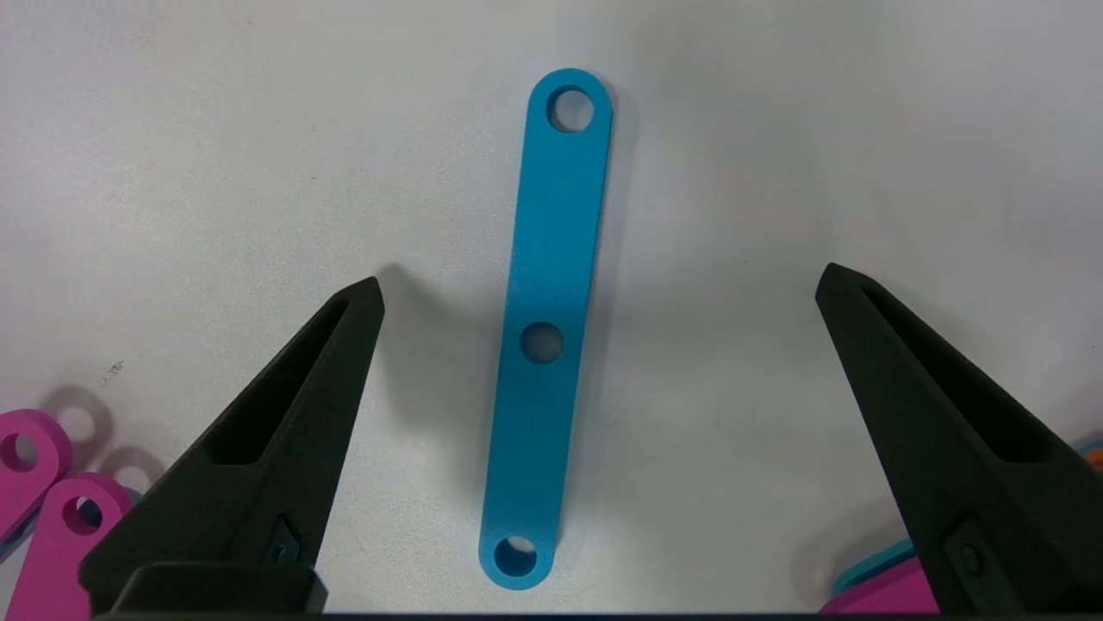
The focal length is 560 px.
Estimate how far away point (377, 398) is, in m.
0.14
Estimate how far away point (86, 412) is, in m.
0.14
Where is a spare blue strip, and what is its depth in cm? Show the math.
Pixel: (546, 328)
Endpoints: (510, 588), (575, 69)
Size in pixels = sqrt((575 - 510)^2 + (588 - 69)^2) = 523 px
True size ≈ 11.8 cm
Depth = focal length * true size / size in pixels = 560 * 11.8 / 523 = 12.6 cm
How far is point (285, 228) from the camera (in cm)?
13.4
